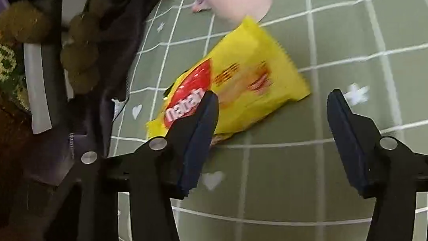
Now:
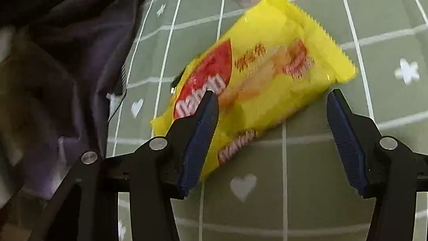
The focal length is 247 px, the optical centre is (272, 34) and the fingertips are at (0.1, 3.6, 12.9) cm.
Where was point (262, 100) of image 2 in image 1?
[232, 111]
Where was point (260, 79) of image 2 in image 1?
[232, 93]
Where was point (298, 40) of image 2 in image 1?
[264, 62]
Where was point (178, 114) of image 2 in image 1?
[167, 119]
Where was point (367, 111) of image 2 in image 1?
[320, 125]
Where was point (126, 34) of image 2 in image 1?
[131, 46]
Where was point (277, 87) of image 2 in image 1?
[243, 101]
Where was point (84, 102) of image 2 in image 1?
[93, 104]
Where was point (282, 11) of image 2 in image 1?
[254, 36]
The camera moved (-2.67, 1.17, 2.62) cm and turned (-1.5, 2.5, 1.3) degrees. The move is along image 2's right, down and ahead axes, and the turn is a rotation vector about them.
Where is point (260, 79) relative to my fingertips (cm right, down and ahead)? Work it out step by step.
Match in image 1: (232, 93)
Lens distortion: small
Corrected for the turn = (232, 93) rotated by (1.5, -2.5, -1.3) degrees = (222, 88)
Shift in x = 222 - 260 = -38 px
Pixels from centre = 222 - 272 = -50 px
Depth = (focal length · move right - pixels from centre · move ahead) / shift = (247 · (-2.67) - (-50) · 2.62) / (-38) = (-659.49 - (-131)) / (-38) = -528.49 / (-38) = 13.9 cm
Right of the camera = (x - centre x) · depth / focal length = (260 - 272) · 13.9 / 247 = -0.7 cm
Down from the camera = (y - centre y) · depth / focal length = (79 - 34) · 13.9 / 247 = 2.5 cm
Offset = (right, down, depth) - fingertips = (-0.7, 2.5, 13.9) - (0.1, 3.6, 12.9) = (-0.8, -1.1, 1.0) cm
If I closed now, would that point be between the fingertips? maybe
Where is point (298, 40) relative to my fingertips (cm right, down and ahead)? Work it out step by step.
Match in image 1: (264, 62)
Lens distortion: small
Corrected for the turn = (264, 62) rotated by (1.5, -2.5, -1.3) degrees = (254, 56)
Shift in x = 254 - 298 = -44 px
Pixels from centre = 254 - 272 = -18 px
Depth = (focal length · move right - pixels from centre · move ahead) / shift = (247 · (-2.67) - (-18) · 2.62) / (-44) = (-659.49 - (-47.16)) / (-44) = -612.33 / (-44) = 13.9 cm
Right of the camera = (x - centre x) · depth / focal length = (298 - 272) · 13.9 / 247 = 1.5 cm
Down from the camera = (y - centre y) · depth / focal length = (40 - 34) · 13.9 / 247 = 0.3 cm
Offset = (right, down, depth) - fingertips = (1.5, 0.3, 13.9) - (0.1, 3.6, 12.9) = (1.4, -3.3, 1.0) cm
If I closed now, would that point be between the fingertips? no
